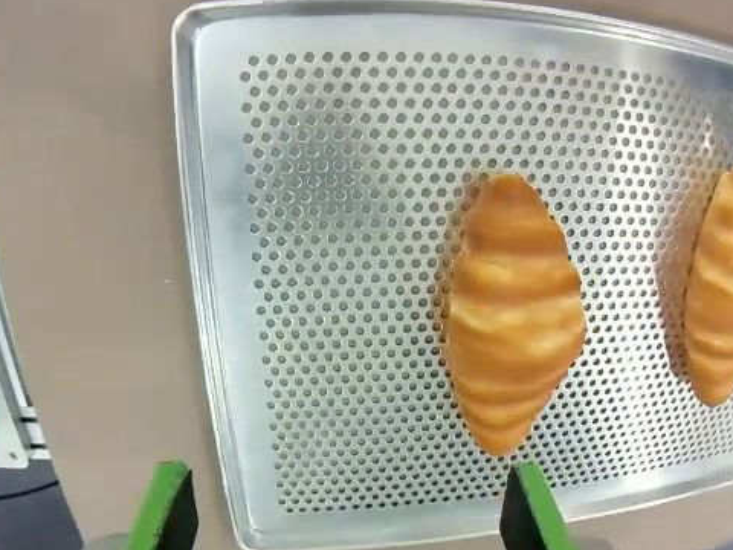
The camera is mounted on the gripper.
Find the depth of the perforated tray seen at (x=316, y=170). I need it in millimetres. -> 250 millimetres.
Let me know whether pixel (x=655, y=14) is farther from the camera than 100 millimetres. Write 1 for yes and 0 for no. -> 1
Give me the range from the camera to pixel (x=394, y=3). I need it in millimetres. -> 222 millimetres.
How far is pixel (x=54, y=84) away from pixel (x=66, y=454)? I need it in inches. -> 8.3 inches.
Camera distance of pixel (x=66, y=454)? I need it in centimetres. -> 28.7 centimetres.
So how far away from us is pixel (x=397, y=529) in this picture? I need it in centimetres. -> 32.4 centimetres.
